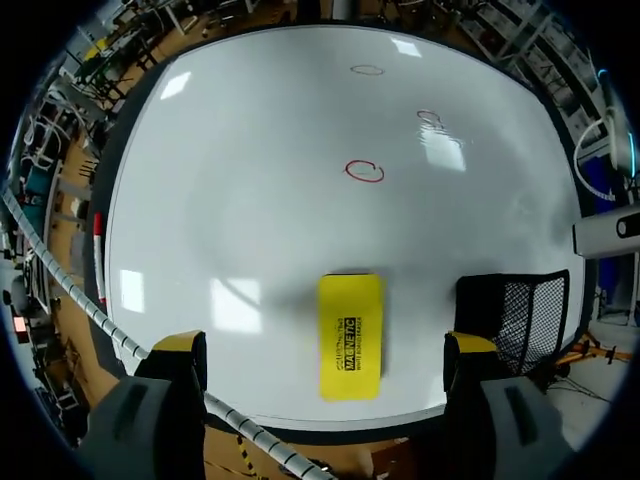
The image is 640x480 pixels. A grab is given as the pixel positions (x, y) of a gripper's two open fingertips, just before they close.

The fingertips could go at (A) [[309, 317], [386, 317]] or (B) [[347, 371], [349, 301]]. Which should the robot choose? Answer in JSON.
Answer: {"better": "A", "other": "too_narrow"}

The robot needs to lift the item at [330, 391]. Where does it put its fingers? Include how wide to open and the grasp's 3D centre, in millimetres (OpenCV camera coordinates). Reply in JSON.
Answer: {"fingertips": [[307, 337], [389, 334]], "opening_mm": 71, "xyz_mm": [20, 78, 167]}

